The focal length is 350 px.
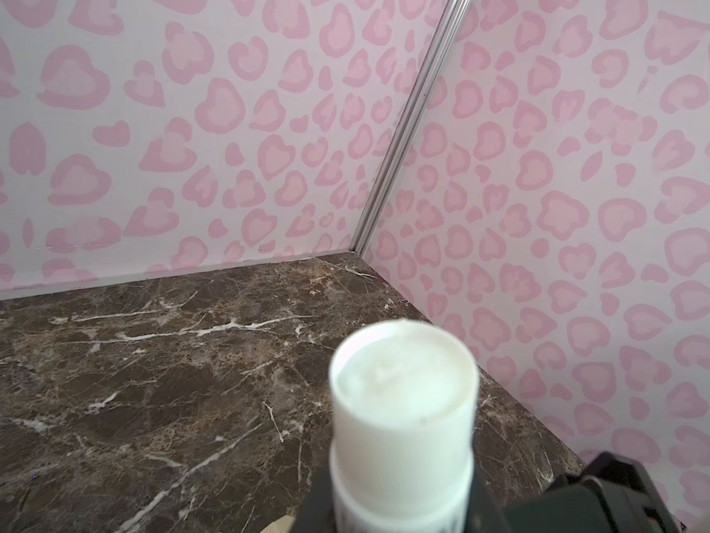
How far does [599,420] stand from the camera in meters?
0.608

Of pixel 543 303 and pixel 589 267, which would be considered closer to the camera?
pixel 589 267

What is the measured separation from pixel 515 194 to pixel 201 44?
0.565 metres

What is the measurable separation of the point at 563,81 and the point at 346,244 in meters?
0.568

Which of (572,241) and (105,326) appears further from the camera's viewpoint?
(572,241)

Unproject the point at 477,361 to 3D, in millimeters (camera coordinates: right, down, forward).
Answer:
(272, 195, 751)

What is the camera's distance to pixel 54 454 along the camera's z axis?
0.344m

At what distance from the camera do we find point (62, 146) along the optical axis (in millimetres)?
438

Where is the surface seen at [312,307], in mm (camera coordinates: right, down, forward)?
(-71, 68, 639)

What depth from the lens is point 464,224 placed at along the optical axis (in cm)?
74.2

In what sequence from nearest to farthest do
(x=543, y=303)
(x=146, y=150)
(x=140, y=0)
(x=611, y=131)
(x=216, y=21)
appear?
(x=140, y=0), (x=216, y=21), (x=146, y=150), (x=611, y=131), (x=543, y=303)

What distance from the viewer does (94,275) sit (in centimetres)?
53.8

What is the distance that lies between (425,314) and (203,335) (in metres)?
0.490

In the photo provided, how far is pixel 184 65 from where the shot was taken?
46.9 cm

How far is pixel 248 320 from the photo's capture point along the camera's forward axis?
0.557 metres

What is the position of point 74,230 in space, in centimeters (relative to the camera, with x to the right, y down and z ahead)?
(-35.2, -4.4, 49.4)

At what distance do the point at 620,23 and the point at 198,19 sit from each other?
642 millimetres

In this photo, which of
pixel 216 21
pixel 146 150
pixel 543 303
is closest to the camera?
pixel 216 21

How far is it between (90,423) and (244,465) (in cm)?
14.9

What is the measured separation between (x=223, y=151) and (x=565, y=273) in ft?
2.044

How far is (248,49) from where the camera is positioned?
505 mm

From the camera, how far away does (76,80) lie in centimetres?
41.4

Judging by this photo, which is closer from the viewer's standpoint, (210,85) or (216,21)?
(216,21)
